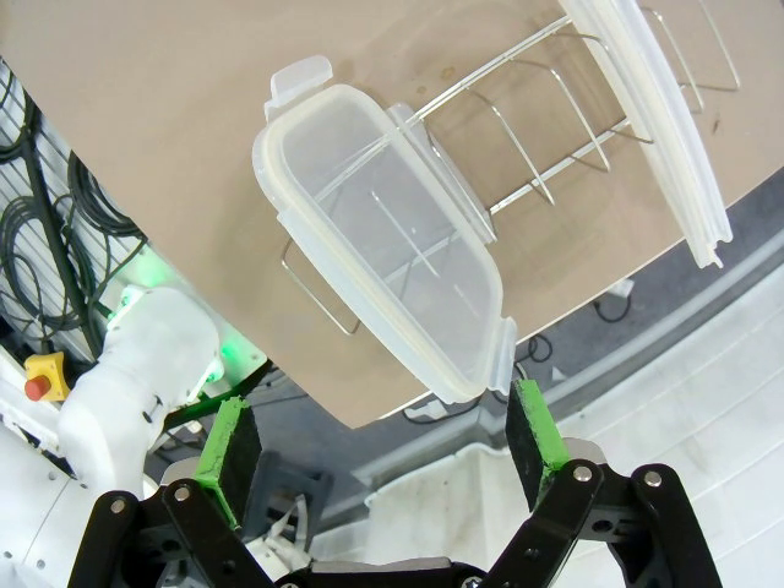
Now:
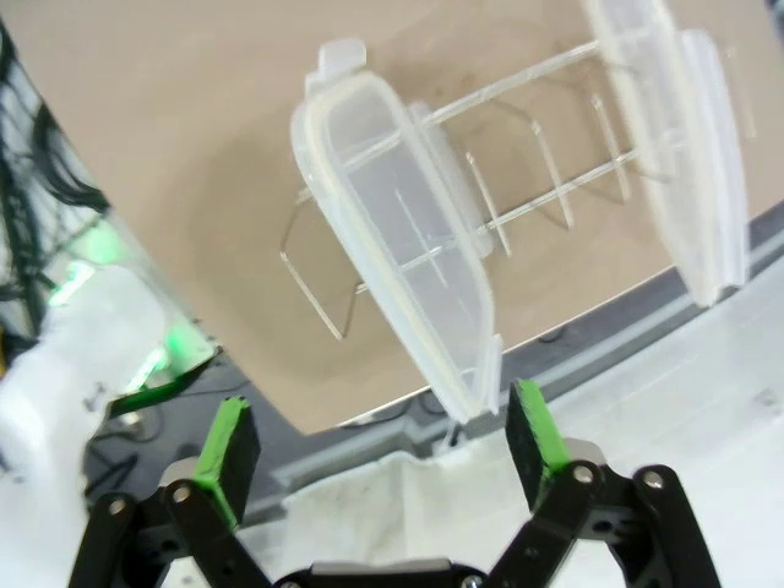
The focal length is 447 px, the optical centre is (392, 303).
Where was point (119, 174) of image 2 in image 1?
[147, 207]
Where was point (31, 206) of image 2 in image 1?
[81, 241]
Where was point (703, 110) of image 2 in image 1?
[641, 61]
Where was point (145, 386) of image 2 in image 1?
[204, 396]
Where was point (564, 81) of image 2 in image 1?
[543, 57]
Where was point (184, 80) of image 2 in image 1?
[189, 116]
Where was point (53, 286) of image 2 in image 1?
[109, 311]
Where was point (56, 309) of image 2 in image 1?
[111, 332]
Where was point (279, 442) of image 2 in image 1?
[355, 442]
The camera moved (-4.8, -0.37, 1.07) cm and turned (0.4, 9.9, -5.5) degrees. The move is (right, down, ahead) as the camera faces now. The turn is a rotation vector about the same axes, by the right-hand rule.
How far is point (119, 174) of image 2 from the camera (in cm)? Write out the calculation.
In image 1: (147, 207)
Lens distortion: too large to triangulate
Depth: about 29.4 cm
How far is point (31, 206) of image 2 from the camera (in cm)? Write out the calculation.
In image 1: (81, 241)
Lens distortion: too large to triangulate
Depth: about 43.7 cm
